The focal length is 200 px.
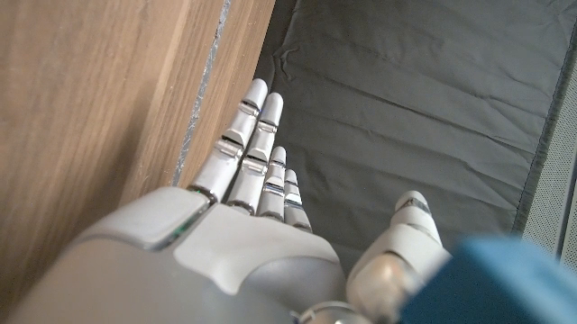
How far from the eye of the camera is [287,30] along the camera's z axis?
52.1 cm

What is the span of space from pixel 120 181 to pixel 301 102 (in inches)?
16.83

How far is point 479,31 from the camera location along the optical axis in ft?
1.753

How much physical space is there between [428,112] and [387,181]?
0.202 m

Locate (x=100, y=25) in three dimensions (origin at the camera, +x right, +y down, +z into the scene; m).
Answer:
(-0.108, -0.075, 0.113)

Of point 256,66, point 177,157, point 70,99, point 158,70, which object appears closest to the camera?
point 70,99

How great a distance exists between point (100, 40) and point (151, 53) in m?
0.043

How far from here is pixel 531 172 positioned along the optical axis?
1.794 feet

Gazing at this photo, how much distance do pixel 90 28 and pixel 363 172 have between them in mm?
513

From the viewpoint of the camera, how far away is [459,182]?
0.536 meters

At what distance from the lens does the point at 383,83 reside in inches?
20.80

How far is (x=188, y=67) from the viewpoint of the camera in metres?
0.213

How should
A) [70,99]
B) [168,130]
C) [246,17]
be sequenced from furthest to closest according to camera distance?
[246,17] → [168,130] → [70,99]

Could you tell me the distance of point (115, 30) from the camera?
0.123m

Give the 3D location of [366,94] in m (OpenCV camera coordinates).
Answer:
(0.195, -0.180, 0.526)

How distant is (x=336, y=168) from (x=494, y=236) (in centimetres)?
46.4

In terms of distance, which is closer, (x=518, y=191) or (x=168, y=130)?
(x=168, y=130)

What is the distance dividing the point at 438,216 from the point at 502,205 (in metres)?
0.186

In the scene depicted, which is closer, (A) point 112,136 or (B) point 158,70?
(A) point 112,136

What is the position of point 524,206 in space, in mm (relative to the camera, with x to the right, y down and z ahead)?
(630, 93, 546)

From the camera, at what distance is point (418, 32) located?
20.91 inches

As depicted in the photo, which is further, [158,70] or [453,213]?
[453,213]

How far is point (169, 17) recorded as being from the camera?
16.4 cm
